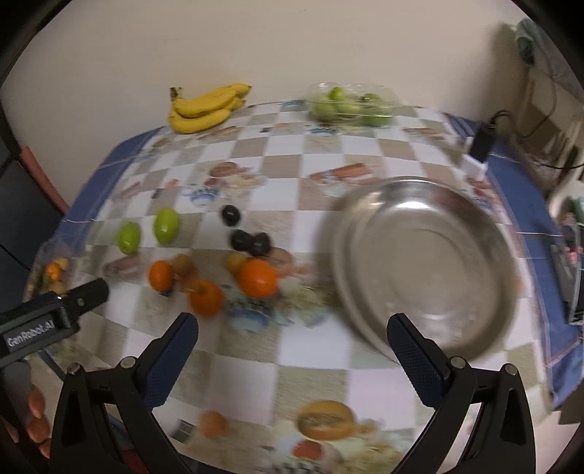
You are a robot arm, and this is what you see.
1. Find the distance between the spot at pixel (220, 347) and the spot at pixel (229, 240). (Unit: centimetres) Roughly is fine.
As the crow flies, the spot at pixel (220, 347) to the spot at pixel (229, 240) is 12 cm.
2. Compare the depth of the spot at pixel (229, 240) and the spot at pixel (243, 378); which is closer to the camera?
Of the spot at pixel (229, 240) and the spot at pixel (243, 378), the one in front from the camera's view is the spot at pixel (243, 378).
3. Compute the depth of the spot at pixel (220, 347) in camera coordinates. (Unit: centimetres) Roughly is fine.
The distance from the camera to the spot at pixel (220, 347) is 21 cm.
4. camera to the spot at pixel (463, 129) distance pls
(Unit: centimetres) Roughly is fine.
The spot at pixel (463, 129) is at a depth of 37 cm.
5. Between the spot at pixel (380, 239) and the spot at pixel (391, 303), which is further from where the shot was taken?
Of the spot at pixel (391, 303) and the spot at pixel (380, 239), the more distant from the viewpoint is the spot at pixel (380, 239).
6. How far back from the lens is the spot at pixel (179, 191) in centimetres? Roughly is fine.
From the lens, the spot at pixel (179, 191) is about 34 cm away.
